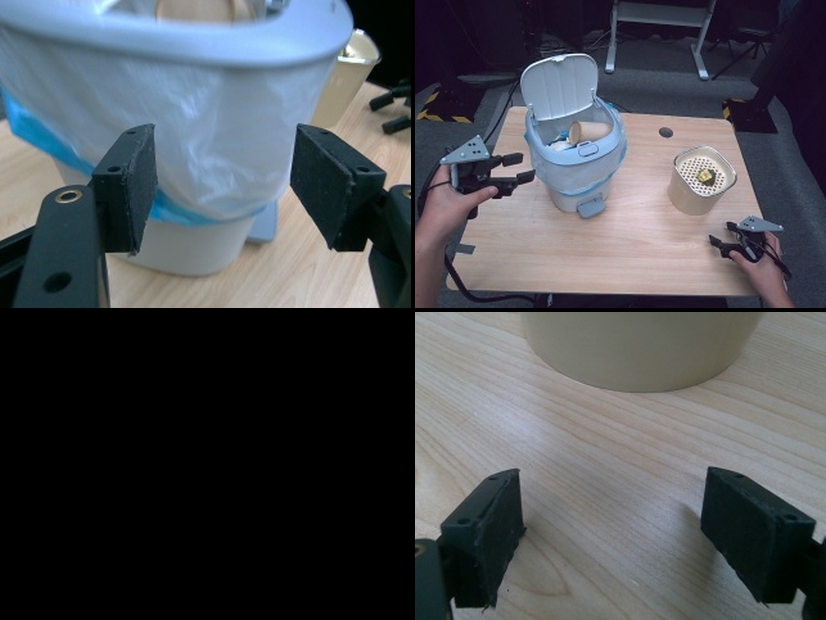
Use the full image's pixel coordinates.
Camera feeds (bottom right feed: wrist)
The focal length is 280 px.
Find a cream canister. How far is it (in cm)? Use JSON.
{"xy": [639, 344], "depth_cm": 11.7}
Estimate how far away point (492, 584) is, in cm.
6.5
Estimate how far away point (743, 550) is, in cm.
7.1
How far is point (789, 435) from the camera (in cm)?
12.7
